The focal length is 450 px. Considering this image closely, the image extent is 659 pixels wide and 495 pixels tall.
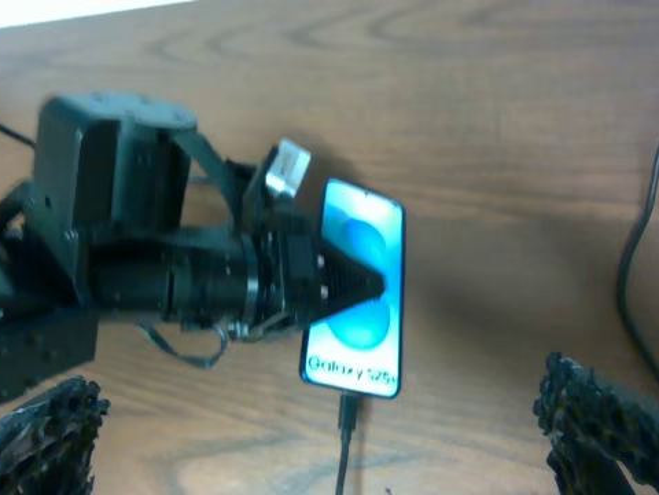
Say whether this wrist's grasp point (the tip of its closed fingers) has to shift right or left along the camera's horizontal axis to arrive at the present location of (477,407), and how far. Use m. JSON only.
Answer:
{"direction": "right", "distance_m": 0.104}

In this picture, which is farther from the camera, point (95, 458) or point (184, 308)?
point (95, 458)

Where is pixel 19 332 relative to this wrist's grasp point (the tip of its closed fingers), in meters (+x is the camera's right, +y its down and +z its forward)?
(-0.121, 0.000, 0.080)

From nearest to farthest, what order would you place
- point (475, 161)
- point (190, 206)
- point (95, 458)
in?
point (95, 458) < point (475, 161) < point (190, 206)

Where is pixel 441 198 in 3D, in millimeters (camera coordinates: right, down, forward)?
(94, -41, 384)

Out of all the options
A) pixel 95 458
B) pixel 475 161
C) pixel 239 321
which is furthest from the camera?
pixel 475 161

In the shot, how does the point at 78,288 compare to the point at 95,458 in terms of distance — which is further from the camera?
the point at 95,458

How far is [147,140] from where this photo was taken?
7.97 inches

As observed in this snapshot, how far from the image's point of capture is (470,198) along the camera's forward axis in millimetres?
378

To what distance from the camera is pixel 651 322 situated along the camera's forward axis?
1.013ft

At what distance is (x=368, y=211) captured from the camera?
1.136 feet

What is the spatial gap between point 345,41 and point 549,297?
347mm

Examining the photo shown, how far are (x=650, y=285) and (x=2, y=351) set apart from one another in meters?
0.384

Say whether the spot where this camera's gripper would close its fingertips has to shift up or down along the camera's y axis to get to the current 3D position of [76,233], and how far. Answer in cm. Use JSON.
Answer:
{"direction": "up", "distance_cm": 4.1}

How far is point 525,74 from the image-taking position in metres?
0.427

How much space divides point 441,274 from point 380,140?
0.147 m

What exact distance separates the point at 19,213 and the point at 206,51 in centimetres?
39.9

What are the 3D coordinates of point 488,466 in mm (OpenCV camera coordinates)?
(100, 139, 287)

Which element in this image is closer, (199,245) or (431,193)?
(199,245)

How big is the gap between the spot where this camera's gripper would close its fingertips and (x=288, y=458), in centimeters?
24.5

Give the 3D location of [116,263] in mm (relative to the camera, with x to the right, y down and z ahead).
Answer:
(-109, 8, 222)

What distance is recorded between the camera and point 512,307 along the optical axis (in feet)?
1.085

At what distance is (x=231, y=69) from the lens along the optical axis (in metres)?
0.517

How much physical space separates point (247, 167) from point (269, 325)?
0.112m

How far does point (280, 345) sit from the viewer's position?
35.0cm

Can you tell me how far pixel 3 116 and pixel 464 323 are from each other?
2.079 feet

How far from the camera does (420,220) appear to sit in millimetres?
378
